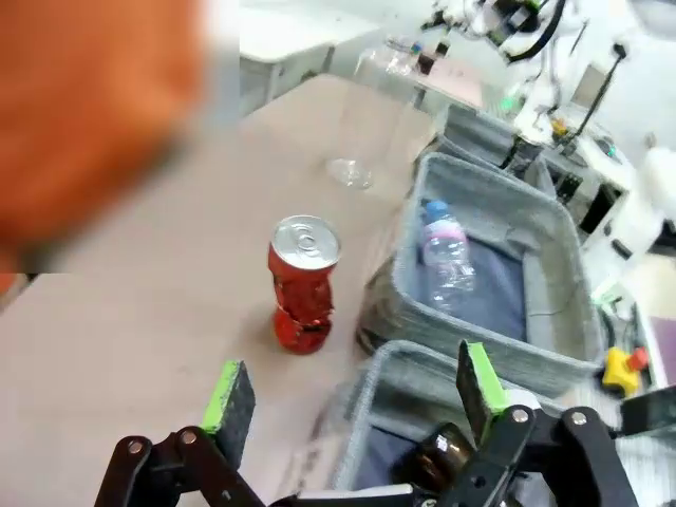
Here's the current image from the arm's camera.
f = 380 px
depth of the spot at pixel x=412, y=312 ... 0.297 metres.
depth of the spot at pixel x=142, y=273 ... 0.343 metres.
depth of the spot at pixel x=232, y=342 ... 0.325 metres.
